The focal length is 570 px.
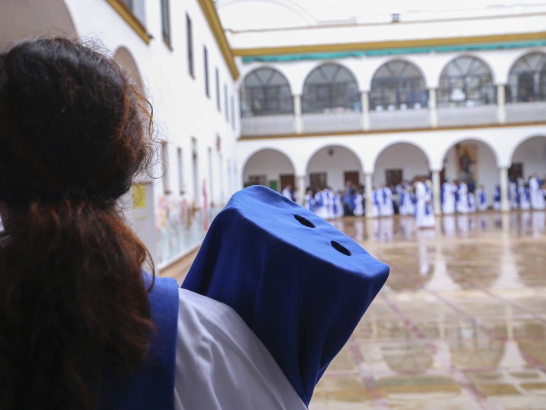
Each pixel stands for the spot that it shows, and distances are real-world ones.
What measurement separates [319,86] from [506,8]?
8.87 meters

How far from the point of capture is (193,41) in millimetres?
13671

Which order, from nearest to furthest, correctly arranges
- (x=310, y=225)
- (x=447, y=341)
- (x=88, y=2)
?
(x=310, y=225) → (x=447, y=341) → (x=88, y=2)

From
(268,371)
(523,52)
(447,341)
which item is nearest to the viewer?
(268,371)

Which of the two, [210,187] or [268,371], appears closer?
[268,371]

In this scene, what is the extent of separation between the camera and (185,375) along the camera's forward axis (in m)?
0.93

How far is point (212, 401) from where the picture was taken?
93cm

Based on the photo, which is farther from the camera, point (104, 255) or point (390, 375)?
point (390, 375)

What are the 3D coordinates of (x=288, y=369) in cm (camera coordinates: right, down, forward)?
(3, 31, 108)

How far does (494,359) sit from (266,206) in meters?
3.73

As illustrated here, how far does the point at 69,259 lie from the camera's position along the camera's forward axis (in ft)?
2.86

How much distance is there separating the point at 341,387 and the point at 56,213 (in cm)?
335

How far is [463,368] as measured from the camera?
414 cm

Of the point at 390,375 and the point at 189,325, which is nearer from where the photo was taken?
the point at 189,325

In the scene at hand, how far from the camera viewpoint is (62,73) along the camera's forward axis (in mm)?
919

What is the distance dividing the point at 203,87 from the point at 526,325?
1159cm

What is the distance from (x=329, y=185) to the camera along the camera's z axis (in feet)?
94.0

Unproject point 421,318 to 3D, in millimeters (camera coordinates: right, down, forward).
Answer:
(1500, 1146, 5734)

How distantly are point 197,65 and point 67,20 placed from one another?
28.6ft

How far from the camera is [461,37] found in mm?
24195

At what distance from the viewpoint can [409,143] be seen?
27360 millimetres

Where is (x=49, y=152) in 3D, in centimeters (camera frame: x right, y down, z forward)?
(-35, -8, 89)

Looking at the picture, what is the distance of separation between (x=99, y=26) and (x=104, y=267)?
6.20 meters
